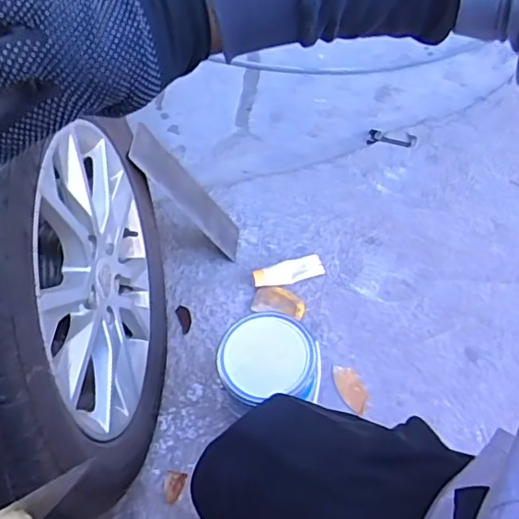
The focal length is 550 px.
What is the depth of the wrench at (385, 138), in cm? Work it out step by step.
Edge pixels: (367, 136), (416, 140)
Real span parallel to the image plane ~ 11.6 cm
Span in pixels = sqrt((416 - 367)**2 + (140 - 136)**2) = 49 px
Distance = focal length * real span / span in pixels = 550 * 11.6 / 49 = 130.2 cm
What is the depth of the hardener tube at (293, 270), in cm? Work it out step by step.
Edge pixels: (253, 283), (321, 262)
Real span parallel to the image plane ~ 14.1 cm
Span in pixels = sqrt((321 - 253)**2 + (283 - 262)**2) = 71 px
Distance = focal length * real span / span in pixels = 550 * 14.1 / 71 = 109.2 cm
